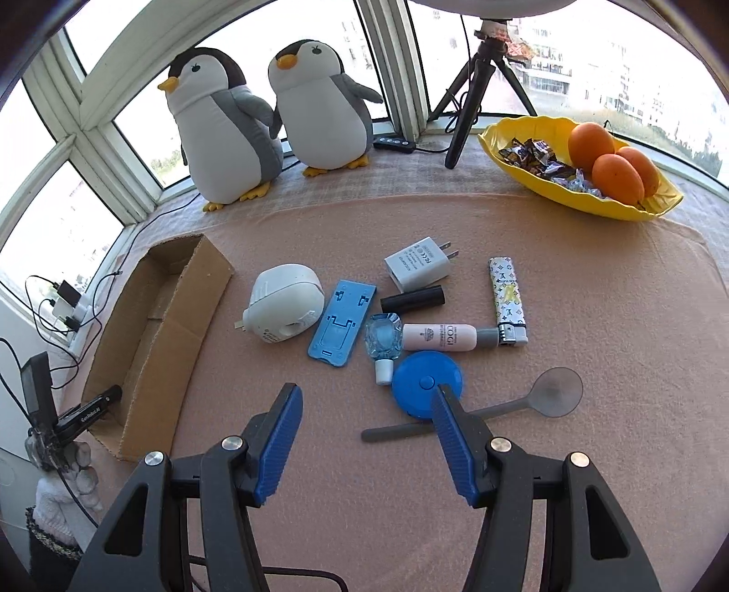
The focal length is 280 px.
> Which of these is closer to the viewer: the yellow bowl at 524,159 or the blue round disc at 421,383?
the blue round disc
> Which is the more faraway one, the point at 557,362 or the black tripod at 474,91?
the black tripod at 474,91
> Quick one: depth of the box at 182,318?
24 cm
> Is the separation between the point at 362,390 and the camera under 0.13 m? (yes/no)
no
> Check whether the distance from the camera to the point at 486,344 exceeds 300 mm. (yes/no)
no
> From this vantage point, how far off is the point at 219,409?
23 cm
